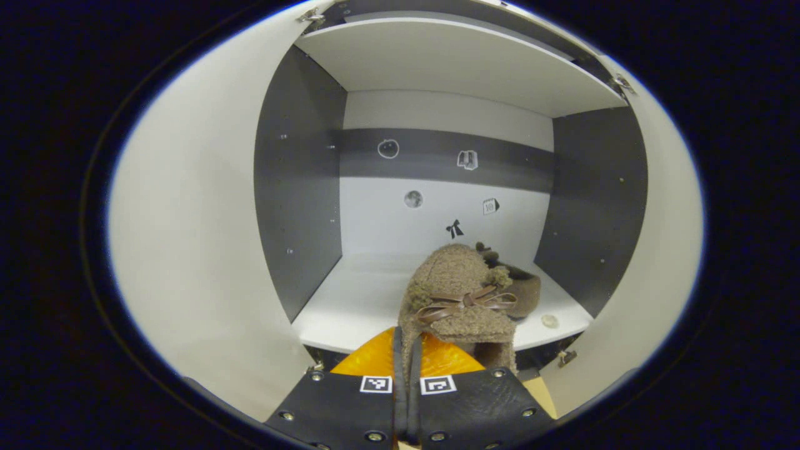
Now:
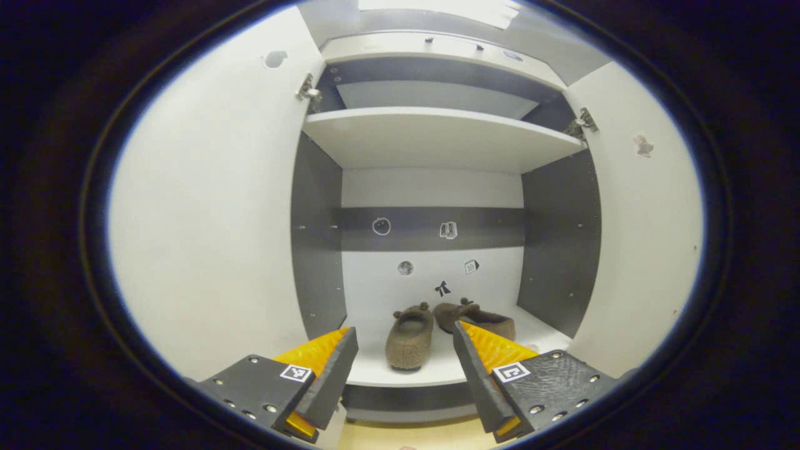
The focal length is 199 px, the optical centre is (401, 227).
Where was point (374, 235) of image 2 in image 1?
[378, 158]
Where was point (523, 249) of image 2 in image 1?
[549, 198]
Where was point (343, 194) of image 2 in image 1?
[346, 117]
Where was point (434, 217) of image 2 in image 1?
[452, 144]
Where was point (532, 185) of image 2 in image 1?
[564, 131]
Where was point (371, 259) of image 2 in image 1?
[374, 188]
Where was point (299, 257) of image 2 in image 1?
[278, 174]
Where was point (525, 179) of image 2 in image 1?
[557, 124]
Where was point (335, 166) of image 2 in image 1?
[338, 88]
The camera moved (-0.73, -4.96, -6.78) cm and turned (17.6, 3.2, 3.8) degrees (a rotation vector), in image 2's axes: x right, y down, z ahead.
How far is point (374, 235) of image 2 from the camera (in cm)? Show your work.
Match in image 1: (378, 158)
Lens distortion: too large to triangulate
Depth by eye: about 48.1 cm
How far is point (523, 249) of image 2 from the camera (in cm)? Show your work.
Match in image 1: (549, 198)
Lens distortion: too large to triangulate
Depth by eye: about 50.2 cm
